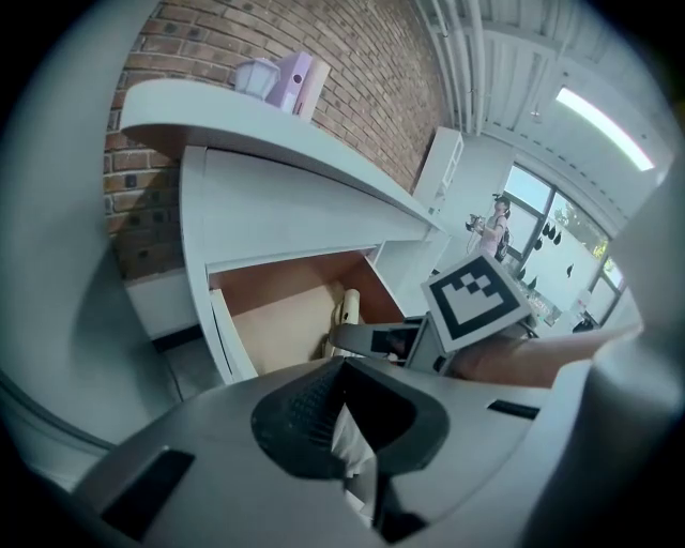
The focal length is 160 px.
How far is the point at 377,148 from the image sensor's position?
37.41 inches

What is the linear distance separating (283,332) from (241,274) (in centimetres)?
14.6

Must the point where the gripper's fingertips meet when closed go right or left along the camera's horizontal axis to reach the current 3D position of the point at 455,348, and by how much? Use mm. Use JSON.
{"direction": "right", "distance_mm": 67}

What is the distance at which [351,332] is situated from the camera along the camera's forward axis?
178 millimetres

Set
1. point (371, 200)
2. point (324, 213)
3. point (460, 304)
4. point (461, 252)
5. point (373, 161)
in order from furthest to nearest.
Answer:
point (461, 252) → point (373, 161) → point (371, 200) → point (324, 213) → point (460, 304)

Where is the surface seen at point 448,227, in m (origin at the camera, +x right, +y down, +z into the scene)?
(1.889, -0.825, 2.466)

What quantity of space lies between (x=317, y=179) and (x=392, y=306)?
27.2cm

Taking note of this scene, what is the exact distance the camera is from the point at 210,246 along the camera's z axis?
101 mm

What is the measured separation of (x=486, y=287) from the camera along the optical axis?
0.292ft

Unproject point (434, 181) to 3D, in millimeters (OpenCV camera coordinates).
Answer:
(1084, -1089, 1582)

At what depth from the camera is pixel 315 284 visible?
319 mm

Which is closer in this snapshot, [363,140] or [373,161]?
[363,140]

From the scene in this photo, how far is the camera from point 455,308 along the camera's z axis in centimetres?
10.0

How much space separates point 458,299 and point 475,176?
11.044 ft

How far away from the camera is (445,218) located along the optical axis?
2.460m

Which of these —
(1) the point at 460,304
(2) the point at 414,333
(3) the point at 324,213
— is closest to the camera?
(1) the point at 460,304

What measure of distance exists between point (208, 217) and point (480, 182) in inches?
135.80

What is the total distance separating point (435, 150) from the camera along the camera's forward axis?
1.467 meters

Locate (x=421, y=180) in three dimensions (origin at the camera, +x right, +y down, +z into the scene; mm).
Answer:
(962, -1133, 1666)

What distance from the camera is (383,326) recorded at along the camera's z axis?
5.97 inches

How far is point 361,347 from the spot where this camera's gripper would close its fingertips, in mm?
61

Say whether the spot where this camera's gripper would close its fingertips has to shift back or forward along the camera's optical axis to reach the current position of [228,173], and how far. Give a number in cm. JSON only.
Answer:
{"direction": "back", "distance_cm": 2.9}

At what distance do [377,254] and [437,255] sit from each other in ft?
5.901

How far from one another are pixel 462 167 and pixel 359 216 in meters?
3.294

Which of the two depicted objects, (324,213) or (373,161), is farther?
(373,161)

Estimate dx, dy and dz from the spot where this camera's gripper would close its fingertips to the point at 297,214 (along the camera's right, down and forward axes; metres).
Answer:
(-0.049, -0.109, 0.033)
